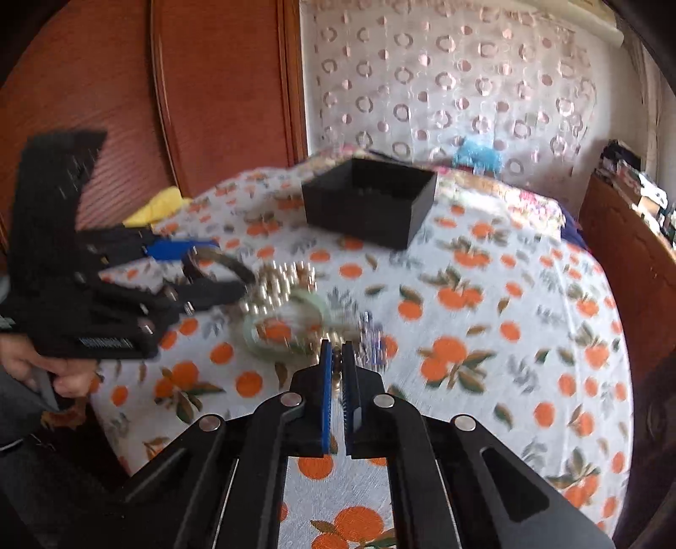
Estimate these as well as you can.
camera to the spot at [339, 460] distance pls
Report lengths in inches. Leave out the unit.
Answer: 5.1
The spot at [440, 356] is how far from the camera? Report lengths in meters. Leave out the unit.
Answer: 0.178
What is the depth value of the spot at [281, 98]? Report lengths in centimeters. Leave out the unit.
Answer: 107.3
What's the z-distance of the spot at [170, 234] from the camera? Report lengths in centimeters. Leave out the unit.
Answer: 33.1
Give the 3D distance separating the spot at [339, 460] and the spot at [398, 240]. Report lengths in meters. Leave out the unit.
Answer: 0.206
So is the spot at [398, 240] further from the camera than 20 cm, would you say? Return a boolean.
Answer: true
